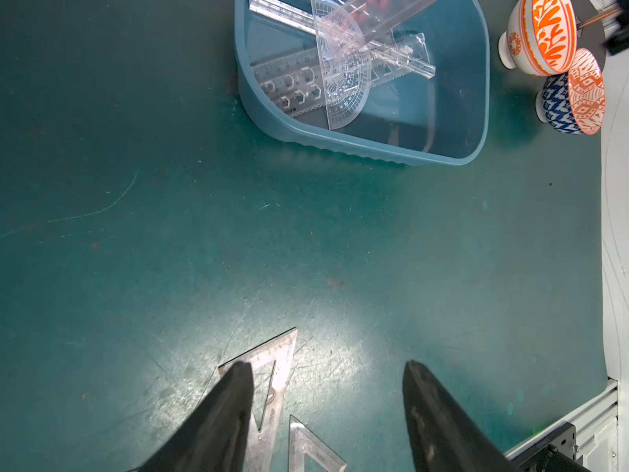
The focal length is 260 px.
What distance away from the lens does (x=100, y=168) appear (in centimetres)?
18.7

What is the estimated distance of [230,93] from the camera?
8.57 inches

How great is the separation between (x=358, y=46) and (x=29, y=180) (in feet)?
0.888

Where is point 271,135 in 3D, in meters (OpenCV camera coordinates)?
(-0.034, -0.078, 0.219)

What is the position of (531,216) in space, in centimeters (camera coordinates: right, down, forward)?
(34.6, -2.9, 39.8)

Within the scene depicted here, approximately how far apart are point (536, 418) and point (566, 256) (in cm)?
26.0

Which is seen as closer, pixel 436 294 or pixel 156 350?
pixel 156 350

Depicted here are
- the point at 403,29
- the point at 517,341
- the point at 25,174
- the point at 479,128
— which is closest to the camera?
the point at 25,174

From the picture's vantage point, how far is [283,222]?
23.8 centimetres

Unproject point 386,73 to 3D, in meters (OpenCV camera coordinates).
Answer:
(0.075, -0.157, 0.264)

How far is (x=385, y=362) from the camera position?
28.6 cm

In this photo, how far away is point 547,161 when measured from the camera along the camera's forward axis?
0.415 meters

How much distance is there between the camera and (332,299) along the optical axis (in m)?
0.259

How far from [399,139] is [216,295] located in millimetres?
233

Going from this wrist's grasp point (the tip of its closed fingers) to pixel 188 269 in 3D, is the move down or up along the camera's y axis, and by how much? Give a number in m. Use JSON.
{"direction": "up", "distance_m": 0.024}

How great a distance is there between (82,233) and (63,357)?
0.249 feet

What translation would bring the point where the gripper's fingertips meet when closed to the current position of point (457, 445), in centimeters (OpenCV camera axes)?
(2.6, -0.4, -3.8)

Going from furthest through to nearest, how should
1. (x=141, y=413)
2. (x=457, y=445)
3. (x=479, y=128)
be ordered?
(x=479, y=128) > (x=141, y=413) > (x=457, y=445)

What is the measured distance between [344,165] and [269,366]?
0.188 metres

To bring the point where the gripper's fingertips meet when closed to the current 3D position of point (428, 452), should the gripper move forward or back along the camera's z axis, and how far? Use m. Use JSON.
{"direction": "back", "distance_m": 0.020}

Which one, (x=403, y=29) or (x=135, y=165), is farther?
(x=403, y=29)

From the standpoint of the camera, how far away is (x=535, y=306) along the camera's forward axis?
0.404 meters

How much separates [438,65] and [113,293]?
1.221 ft

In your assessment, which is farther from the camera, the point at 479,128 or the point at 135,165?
the point at 479,128

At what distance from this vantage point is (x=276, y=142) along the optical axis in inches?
9.22

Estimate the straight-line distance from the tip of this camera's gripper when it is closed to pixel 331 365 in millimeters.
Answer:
178

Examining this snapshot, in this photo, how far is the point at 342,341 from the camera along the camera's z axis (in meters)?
0.265
